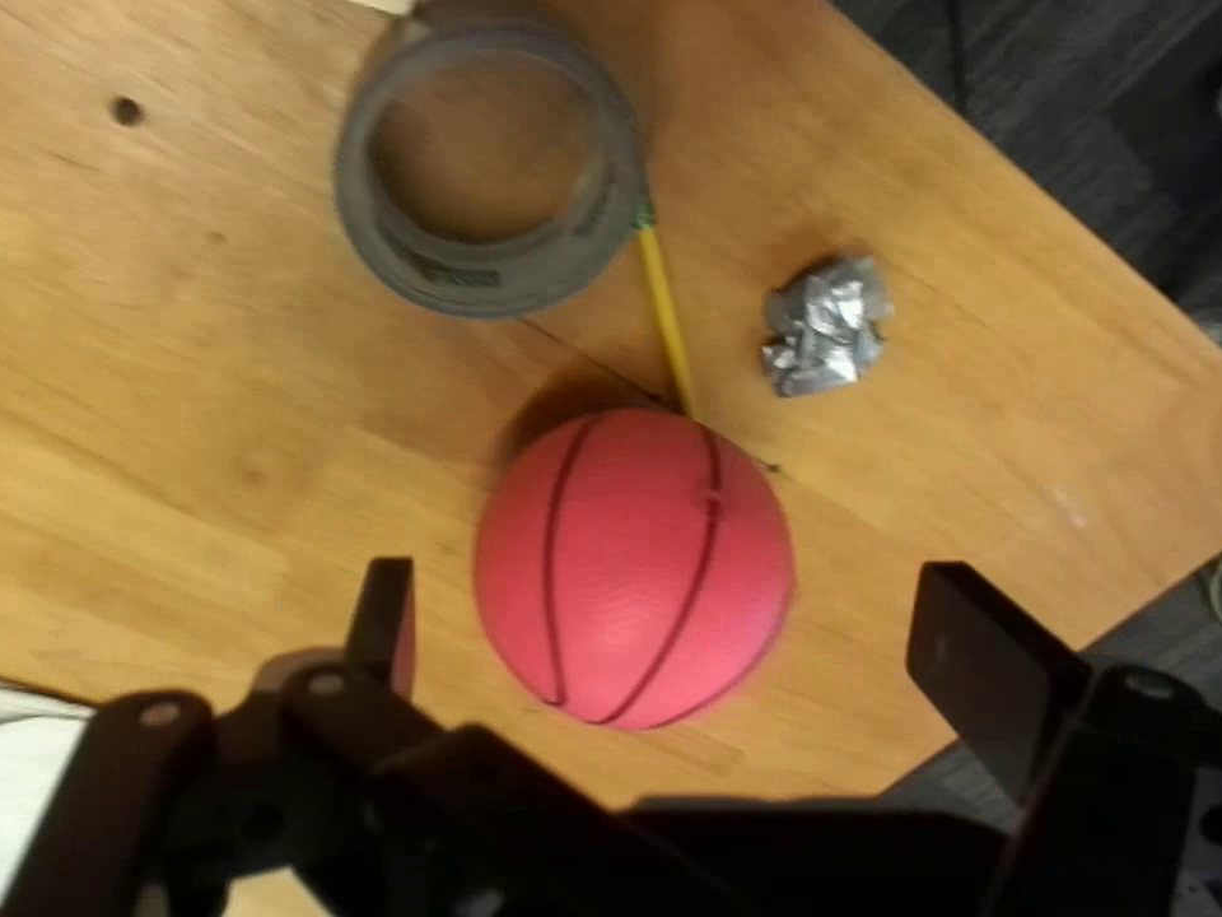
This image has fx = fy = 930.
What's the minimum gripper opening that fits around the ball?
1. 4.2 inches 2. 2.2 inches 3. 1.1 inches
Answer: 1.
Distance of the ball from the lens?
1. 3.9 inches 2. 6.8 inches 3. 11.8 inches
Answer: 3.
